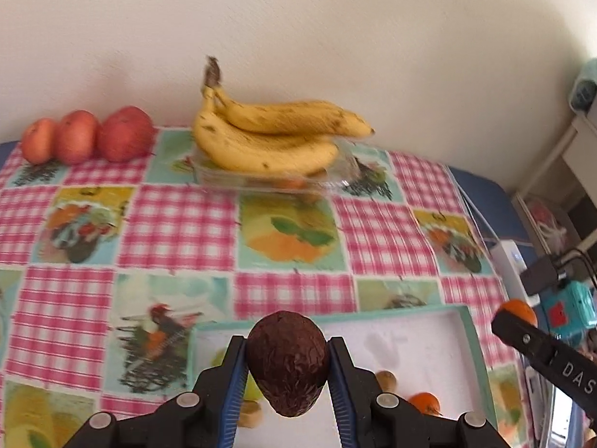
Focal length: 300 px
Looking at this photo, is the white tray at [429, 347] or the dark wrinkled fruit at [287, 354] farther from where the picture was taken?
Options: the white tray | the dark wrinkled fruit
-> the white tray
Looking at the picture, what's the actual width of the dark wrinkled fruit at [287, 354]?
Options: 15.5 cm | 3.1 cm | 9.0 cm | 5.2 cm
-> 3.1 cm
